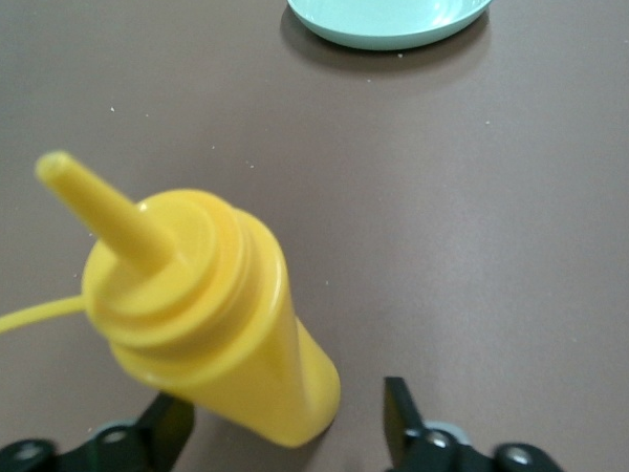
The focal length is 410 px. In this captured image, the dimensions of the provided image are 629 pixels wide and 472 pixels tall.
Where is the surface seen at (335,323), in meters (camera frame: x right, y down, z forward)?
(0.012, 0.049, 0.227)

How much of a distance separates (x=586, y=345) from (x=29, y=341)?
316 mm

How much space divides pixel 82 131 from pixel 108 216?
13.10 inches

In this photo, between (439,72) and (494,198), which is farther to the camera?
(439,72)

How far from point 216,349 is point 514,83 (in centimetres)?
32.3

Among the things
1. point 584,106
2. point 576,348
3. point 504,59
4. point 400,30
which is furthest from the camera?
point 400,30

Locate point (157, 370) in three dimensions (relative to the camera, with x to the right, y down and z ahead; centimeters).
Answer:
(-3.4, 2.9, 8.7)

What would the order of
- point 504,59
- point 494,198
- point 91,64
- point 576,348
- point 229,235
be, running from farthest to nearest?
point 91,64 > point 504,59 > point 494,198 > point 576,348 > point 229,235

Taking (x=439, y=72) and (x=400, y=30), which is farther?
(x=400, y=30)

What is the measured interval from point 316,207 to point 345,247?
0.038 m

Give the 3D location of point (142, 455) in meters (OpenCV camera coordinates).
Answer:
(-0.045, 0.057, 0.104)

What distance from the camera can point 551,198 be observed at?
25.4cm

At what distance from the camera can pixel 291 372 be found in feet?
0.356

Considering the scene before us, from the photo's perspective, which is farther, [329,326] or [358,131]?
[358,131]

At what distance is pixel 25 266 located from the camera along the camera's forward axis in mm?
277

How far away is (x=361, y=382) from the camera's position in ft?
0.683

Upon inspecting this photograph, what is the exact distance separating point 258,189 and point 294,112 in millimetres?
80

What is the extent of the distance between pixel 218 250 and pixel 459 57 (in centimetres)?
33.0

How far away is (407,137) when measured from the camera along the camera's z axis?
0.975 ft

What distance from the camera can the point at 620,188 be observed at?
0.252 m

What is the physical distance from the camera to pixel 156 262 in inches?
3.19

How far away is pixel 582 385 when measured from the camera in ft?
0.636

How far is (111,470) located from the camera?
9.7 centimetres
